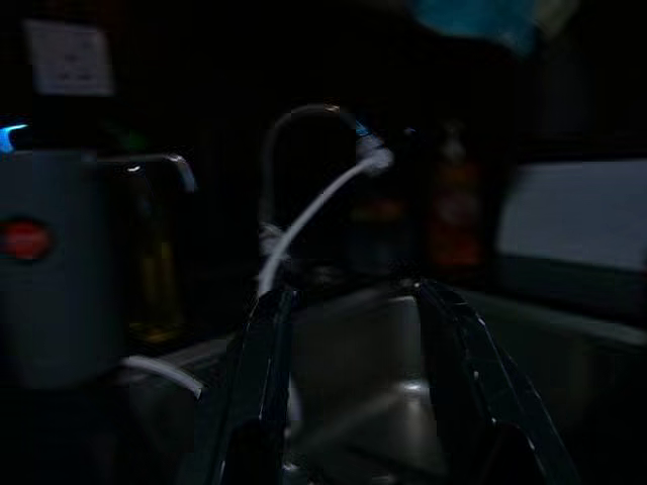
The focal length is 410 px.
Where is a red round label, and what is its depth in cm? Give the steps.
Position in the image: (27, 239)
Edge pixels: (27, 220), (27, 260)
Apparent span = 260 - 220 = 40 px
True span ≈ 4.0 cm
Distance = focal length × true span / apparent span = 410 × 4.0 / 40 = 41.0 cm
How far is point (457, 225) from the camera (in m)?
0.792
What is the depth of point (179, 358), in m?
0.539
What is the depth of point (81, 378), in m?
0.452
